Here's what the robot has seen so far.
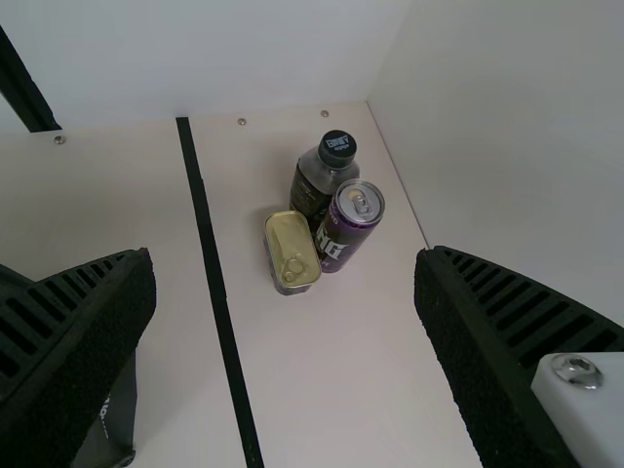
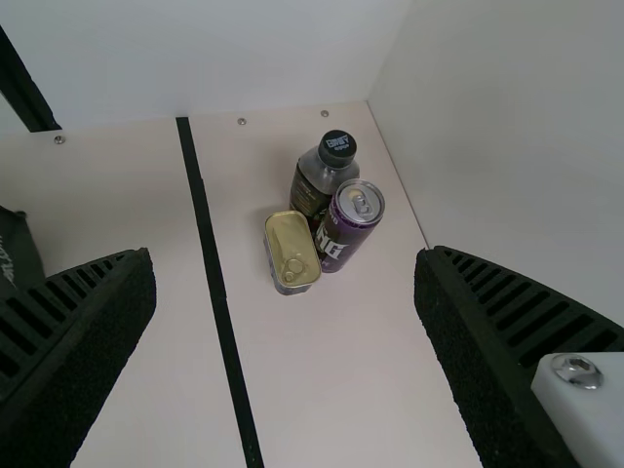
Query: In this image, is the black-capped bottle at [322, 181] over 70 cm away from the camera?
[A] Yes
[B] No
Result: B
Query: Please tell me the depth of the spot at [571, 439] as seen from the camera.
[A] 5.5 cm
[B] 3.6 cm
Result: A
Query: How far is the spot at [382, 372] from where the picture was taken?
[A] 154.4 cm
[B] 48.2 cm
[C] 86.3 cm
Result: B
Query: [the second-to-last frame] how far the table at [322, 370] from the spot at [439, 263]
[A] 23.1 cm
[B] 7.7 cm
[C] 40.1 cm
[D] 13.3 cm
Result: C
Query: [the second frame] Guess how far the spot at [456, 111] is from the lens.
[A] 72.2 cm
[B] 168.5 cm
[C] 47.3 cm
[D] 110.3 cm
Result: C
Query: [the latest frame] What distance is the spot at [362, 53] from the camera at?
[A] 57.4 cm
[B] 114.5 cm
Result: A
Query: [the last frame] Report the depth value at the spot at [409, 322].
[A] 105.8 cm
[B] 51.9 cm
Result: B
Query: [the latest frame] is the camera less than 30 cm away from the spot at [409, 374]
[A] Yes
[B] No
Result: B
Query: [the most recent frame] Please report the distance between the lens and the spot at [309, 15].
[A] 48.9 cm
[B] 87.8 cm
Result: A
